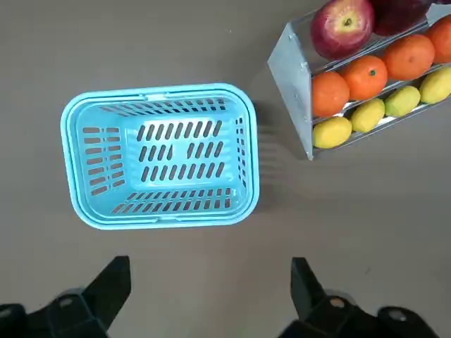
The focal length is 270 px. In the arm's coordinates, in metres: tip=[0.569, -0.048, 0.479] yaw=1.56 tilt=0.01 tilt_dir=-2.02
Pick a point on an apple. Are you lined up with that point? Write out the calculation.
Apple: at (342, 26)
Spot straight below the gripper: (228, 169)
Error right in the image ≈ 0.150 m
Error up in the image ≈ 0.212 m
Image right, in the arm's axes = (cos(yaw), sin(yaw)) = (cos(1.56), sin(1.56)) = (0.011, 1.000)
Image up, in the arm's axes = (-sin(yaw), cos(yaw)) = (-1.000, 0.011)
Move = error right * image right + error up * image up = 0.150 * (0.011, 1.000) + 0.212 * (-1.000, 0.011) = (-0.210, 0.152) m
Goal = tip + move = (0.569, -0.048) + (-0.210, 0.152) = (0.359, 0.104) m
Length of the move = sqrt((-0.210)^2 + 0.152^2) = 0.259 m
Lined up (within 0.02 m)? 0.259 >= 0.02, so no
